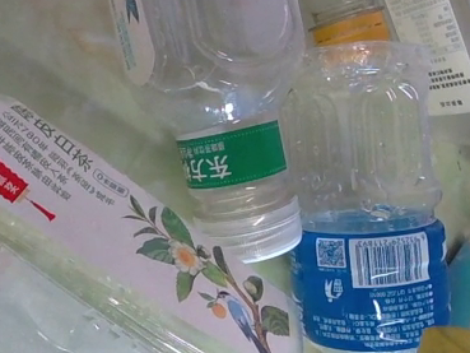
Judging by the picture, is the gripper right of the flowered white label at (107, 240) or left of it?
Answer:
right
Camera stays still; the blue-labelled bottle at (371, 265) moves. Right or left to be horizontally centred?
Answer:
left
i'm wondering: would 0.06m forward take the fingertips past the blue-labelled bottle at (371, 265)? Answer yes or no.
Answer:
No.
